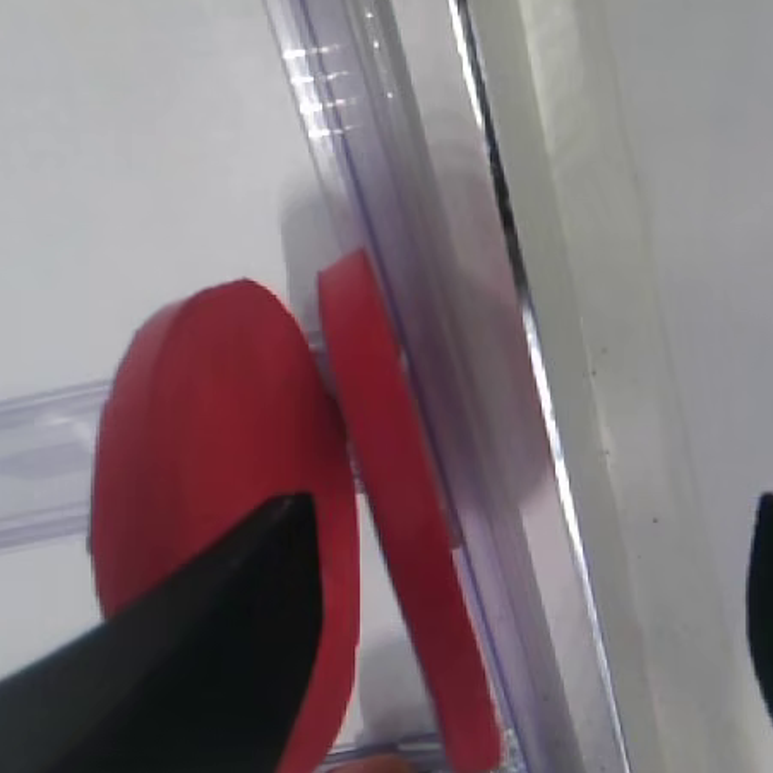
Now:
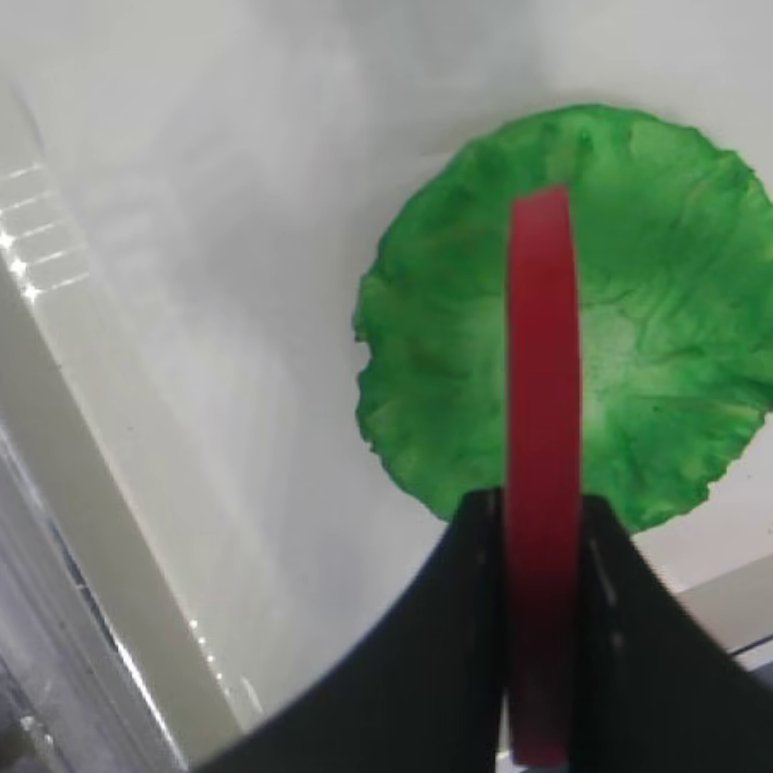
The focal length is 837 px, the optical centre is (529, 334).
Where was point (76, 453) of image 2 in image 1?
[597, 536]
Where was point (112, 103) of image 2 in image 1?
[738, 189]
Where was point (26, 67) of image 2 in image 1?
[662, 144]
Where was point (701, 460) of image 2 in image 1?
out of view
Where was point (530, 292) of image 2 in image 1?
moved
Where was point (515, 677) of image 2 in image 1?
on the gripper
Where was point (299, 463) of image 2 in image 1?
out of view
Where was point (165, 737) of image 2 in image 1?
out of view
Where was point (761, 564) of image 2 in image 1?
out of view
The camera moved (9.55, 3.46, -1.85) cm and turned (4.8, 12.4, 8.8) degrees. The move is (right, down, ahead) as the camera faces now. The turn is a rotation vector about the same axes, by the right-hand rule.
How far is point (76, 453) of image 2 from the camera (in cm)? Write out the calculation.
Match in image 1: (597, 536)
Lens distortion: small
Corrected for the turn = (597, 536) rotated by (-4.8, -12.4, -8.8) degrees = (452, 613)
Disparity in x = 452 - 76 = 376 px
Pixels from centre = 452 - 529 = -77 px
Depth = (focal length · move right - pixels from centre · move ahead) / disparity = (837 · 9.55 - (-77) · (-1.85)) / 376 = (7993.35 - 142.45) / 376 = 7850.9 / 376 = 20.9 cm
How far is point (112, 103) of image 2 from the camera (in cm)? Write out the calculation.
Match in image 1: (738, 189)
Lens distortion: small
Corrected for the turn = (738, 189) rotated by (-4.8, -12.4, -8.8) degrees = (534, 248)
Disparity in x = 534 - 112 = 422 px
Pixels from centre = 534 - 529 = 5 px
Depth = (focal length · move right - pixels from centre · move ahead) / disparity = (837 · 9.55 - 5 · (-1.85)) / 422 = (7993.35 - (-9.25)) / 422 = 8002.6 / 422 = 19.0 cm
